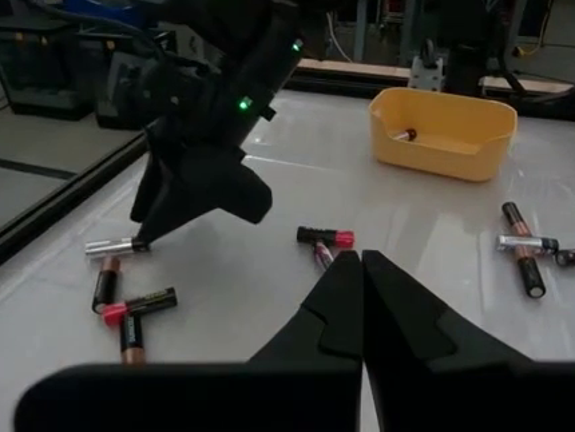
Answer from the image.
Could you estimate how far the yellow tray at pixel <464, 126> is from the camera, in mm?
520 millimeters

For the yellow tray at pixel <464, 126>, is its width over 230 millimeters? (Y/N)
N

